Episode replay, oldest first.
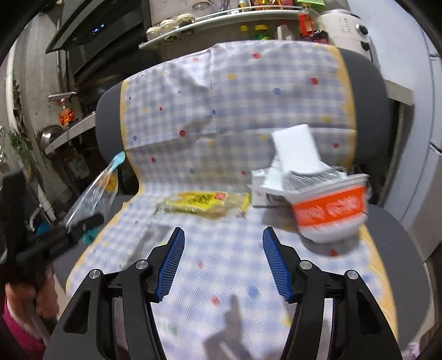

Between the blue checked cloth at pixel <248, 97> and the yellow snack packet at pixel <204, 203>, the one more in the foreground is the blue checked cloth.
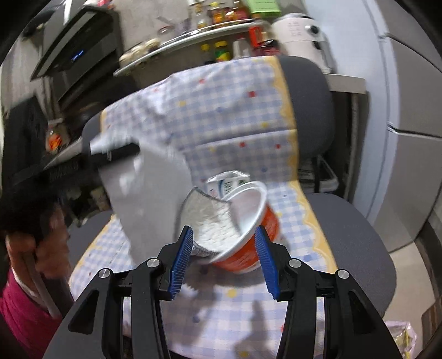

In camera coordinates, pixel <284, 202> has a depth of 382 millimetres.
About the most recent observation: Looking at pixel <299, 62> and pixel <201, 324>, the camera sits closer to pixel <201, 324>.
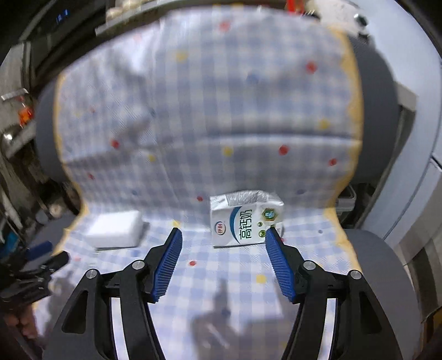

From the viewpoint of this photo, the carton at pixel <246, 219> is 235 millimetres away.
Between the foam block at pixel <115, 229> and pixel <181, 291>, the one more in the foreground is pixel <181, 291>.
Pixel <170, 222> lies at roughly 305 millimetres from the camera.
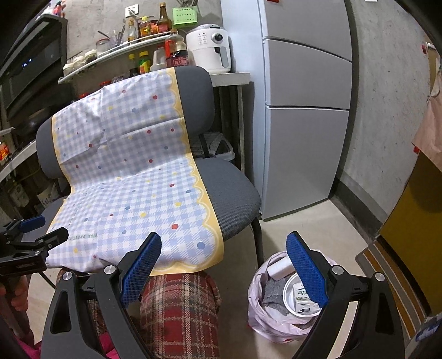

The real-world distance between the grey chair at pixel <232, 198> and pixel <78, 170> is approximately 642 millimetres.
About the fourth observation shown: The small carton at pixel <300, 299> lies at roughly 340 millimetres from the camera.
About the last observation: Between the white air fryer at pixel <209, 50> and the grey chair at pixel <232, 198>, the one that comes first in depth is the grey chair.
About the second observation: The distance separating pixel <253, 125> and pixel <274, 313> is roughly 365 millimetres.
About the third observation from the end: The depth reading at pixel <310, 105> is 325 millimetres.
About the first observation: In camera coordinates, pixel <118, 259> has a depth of 258 millimetres.
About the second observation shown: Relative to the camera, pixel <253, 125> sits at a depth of 366 millimetres.
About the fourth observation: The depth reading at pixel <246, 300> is 579 millimetres.
